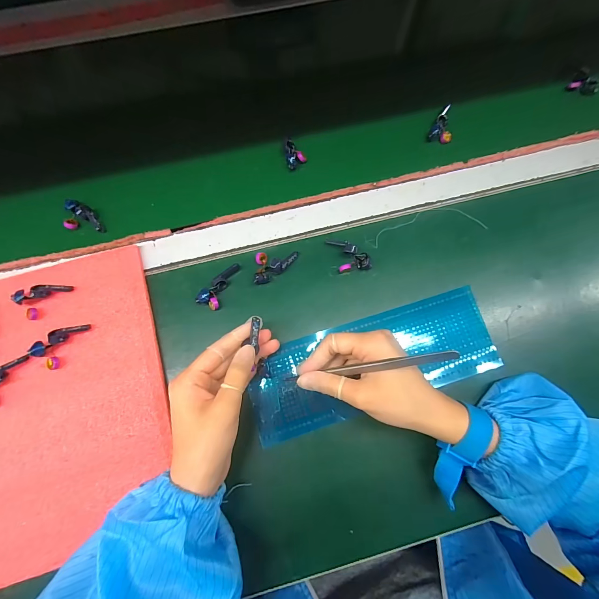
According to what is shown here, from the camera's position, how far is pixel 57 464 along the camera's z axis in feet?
0.88

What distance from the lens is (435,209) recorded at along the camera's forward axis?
1.148 feet

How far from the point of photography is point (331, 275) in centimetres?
32.7

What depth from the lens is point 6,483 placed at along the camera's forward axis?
0.27 m

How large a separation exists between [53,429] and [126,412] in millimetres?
64

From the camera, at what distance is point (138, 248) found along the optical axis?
12.92 inches

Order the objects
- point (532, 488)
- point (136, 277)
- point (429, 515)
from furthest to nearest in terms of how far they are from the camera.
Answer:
point (136, 277), point (429, 515), point (532, 488)

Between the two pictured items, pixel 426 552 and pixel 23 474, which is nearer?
pixel 23 474

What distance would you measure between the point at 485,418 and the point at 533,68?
1.17 metres

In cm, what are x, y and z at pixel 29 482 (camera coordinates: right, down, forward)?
(-23.0, 15.5, 26.5)

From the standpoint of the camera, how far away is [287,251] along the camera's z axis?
0.33 metres

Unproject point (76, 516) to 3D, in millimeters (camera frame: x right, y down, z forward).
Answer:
(-186, 181, 260)

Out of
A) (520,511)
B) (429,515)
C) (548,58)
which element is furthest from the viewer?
(548,58)

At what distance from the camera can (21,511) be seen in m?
0.26

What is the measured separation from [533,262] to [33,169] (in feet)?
4.28

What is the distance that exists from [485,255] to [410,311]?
0.350 feet

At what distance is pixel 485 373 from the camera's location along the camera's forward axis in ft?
0.98

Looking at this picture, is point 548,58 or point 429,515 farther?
point 548,58

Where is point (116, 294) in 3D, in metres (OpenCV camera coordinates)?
(-0.182, -0.005, 0.310)

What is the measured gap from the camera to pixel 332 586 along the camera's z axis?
0.33m

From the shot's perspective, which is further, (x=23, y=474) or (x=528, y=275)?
(x=528, y=275)

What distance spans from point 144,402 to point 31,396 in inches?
3.99

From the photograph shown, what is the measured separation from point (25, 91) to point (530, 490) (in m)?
1.35
